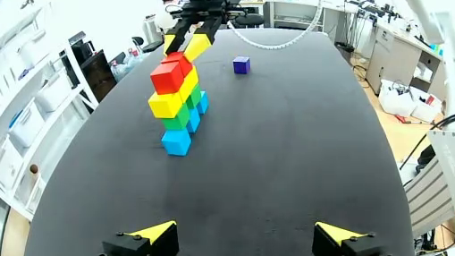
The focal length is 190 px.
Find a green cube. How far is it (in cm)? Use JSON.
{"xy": [177, 123], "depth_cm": 24.2}
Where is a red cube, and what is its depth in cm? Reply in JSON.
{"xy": [167, 78], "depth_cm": 19.7}
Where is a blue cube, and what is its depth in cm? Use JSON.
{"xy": [175, 140], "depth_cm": 24.4}
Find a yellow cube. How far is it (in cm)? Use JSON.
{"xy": [165, 105], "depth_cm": 21.2}
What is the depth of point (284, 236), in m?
0.188
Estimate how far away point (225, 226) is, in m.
0.199
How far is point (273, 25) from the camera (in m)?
2.151
